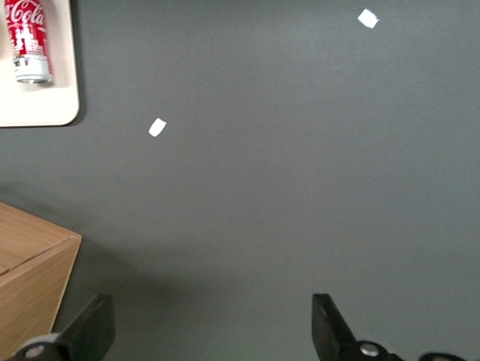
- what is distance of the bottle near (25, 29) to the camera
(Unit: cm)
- 50.7 cm
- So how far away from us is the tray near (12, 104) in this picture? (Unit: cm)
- 56.5 cm
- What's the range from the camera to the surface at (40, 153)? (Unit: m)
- 0.574 m
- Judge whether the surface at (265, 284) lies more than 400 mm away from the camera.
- yes
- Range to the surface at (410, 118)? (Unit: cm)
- 54.7 cm
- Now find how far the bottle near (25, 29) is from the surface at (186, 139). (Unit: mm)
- 296 mm
